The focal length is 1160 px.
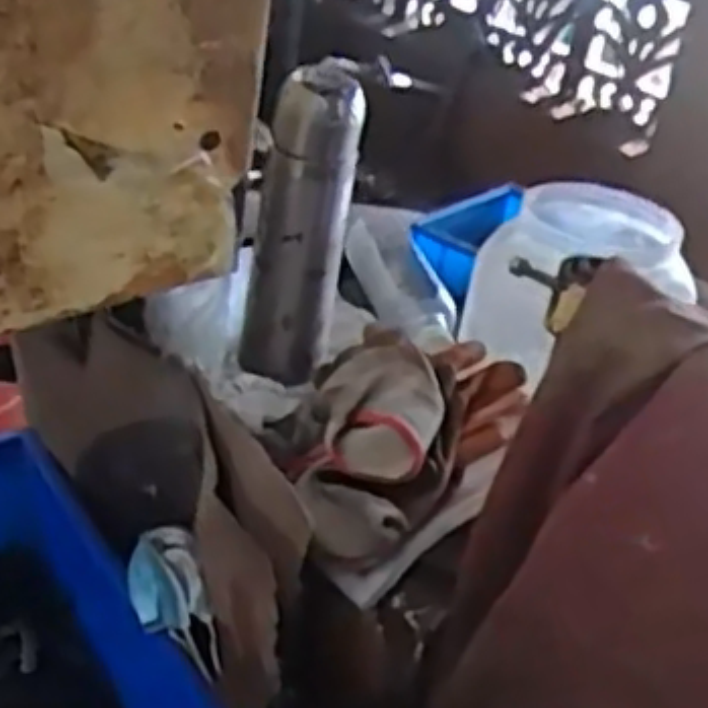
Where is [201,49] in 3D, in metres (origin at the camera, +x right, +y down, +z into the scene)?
(-0.087, -0.174, 0.649)

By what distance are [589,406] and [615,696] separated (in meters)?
0.159

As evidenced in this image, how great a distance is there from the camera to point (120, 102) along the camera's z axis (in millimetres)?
629

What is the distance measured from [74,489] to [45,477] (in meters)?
0.044

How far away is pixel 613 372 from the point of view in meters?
0.653

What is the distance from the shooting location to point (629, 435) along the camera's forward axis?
0.626 m

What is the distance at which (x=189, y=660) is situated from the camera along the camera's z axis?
831 mm

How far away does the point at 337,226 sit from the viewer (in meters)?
0.847

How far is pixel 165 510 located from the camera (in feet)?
2.933

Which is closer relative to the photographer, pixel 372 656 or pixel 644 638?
pixel 644 638

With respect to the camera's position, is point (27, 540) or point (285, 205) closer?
point (285, 205)

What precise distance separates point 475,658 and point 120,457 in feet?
1.137

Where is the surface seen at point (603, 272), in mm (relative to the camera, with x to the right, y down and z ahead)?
(141, -47, 673)

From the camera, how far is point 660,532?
1.948 feet

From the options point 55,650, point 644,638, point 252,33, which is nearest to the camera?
point 644,638

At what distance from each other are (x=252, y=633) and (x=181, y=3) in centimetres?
38.3

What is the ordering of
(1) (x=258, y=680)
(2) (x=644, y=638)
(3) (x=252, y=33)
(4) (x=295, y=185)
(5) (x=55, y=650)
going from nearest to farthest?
(2) (x=644, y=638) < (3) (x=252, y=33) < (1) (x=258, y=680) < (4) (x=295, y=185) < (5) (x=55, y=650)

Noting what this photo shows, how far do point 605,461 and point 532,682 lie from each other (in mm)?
120

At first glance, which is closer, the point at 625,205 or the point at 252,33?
the point at 252,33

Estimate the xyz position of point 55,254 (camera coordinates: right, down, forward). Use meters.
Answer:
(-0.176, -0.058, 0.668)

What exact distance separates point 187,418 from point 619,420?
30.4cm

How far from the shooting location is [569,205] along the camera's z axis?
912 mm

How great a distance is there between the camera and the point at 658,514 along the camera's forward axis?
599 millimetres
